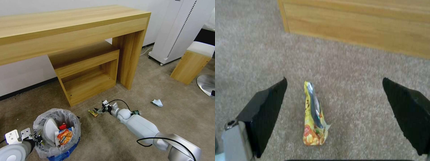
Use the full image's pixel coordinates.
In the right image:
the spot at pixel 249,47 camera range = 324 millimeters
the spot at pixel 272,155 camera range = 196 millimeters
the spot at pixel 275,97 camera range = 102 millimeters
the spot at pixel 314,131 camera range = 194 millimeters
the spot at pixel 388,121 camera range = 205 millimeters
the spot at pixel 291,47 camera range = 314 millimeters
